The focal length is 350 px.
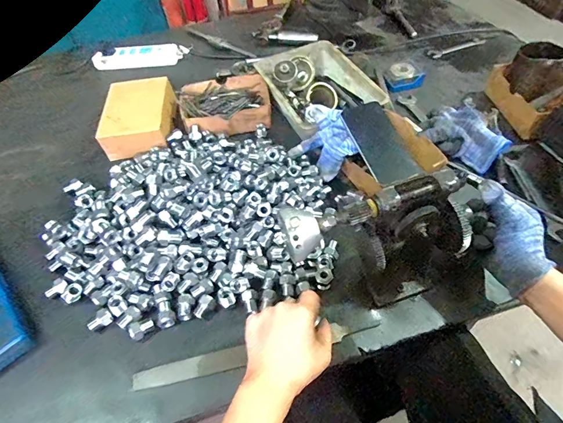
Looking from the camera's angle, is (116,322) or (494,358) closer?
(116,322)

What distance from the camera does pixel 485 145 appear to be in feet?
1.94

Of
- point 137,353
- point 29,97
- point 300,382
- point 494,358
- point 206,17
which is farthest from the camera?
point 206,17

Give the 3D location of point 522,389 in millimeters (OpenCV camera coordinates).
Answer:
(654, 484, 963)

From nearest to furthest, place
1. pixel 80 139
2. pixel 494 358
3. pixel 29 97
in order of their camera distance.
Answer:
pixel 80 139, pixel 29 97, pixel 494 358

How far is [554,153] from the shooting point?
58.5 centimetres

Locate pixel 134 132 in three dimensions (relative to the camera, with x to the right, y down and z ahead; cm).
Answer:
(-26.5, -14.3, 63.9)

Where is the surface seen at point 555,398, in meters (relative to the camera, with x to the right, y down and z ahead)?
(0.704, 0.479, 0.910)

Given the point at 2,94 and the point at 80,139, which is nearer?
the point at 80,139

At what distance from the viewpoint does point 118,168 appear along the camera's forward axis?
2.028 feet

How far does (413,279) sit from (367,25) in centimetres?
74.4

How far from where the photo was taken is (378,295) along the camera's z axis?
465mm

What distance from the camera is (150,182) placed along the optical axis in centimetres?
50.8

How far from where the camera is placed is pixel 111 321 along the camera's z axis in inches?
18.01

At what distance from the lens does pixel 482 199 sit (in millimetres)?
439

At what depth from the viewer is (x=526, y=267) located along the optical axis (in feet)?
1.30

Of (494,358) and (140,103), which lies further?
(494,358)

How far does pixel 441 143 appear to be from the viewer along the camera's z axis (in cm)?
62.4

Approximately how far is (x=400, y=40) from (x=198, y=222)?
70.8 centimetres

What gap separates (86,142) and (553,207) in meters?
0.85

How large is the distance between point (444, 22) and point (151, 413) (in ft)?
3.53

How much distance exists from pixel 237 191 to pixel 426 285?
11.98 inches

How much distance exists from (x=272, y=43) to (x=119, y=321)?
2.421 ft
